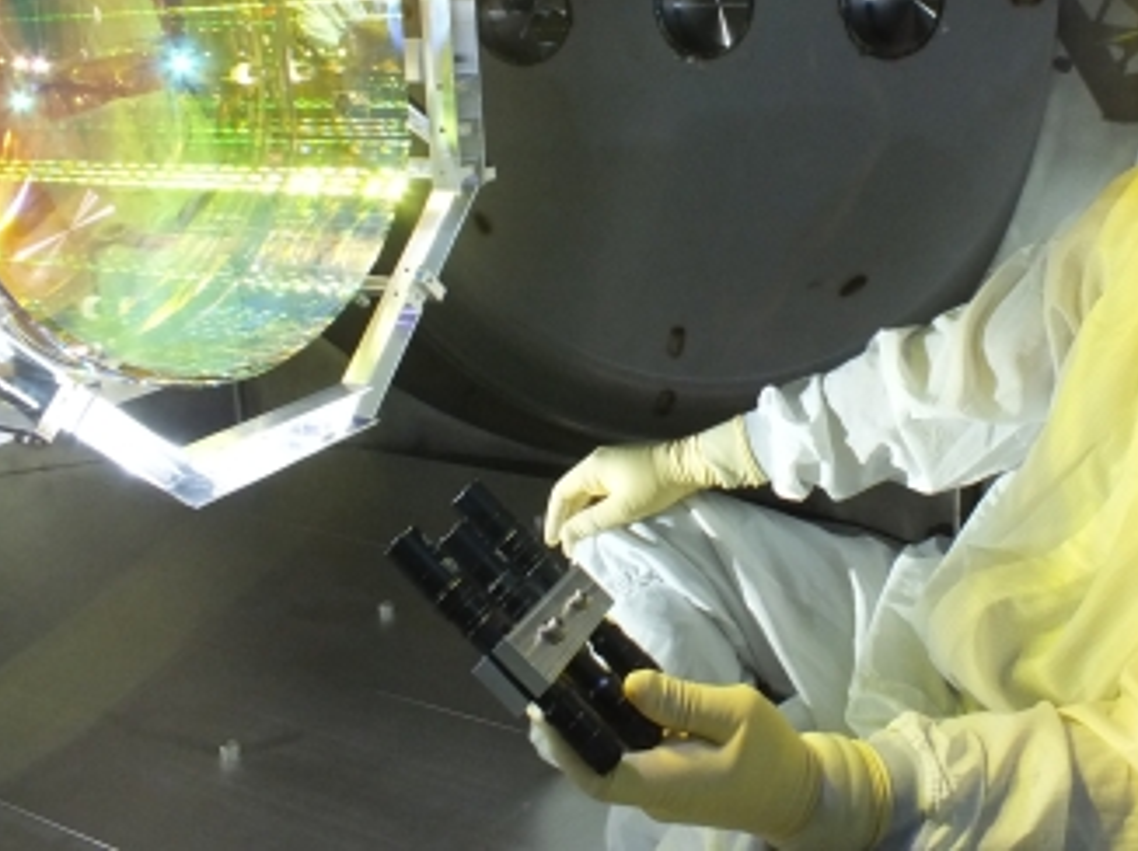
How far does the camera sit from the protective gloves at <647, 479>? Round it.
1.24 m
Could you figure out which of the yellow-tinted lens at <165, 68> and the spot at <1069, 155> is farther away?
the spot at <1069, 155>
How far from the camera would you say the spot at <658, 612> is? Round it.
1.15 m
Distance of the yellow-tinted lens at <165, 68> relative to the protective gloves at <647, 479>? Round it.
0.39 m
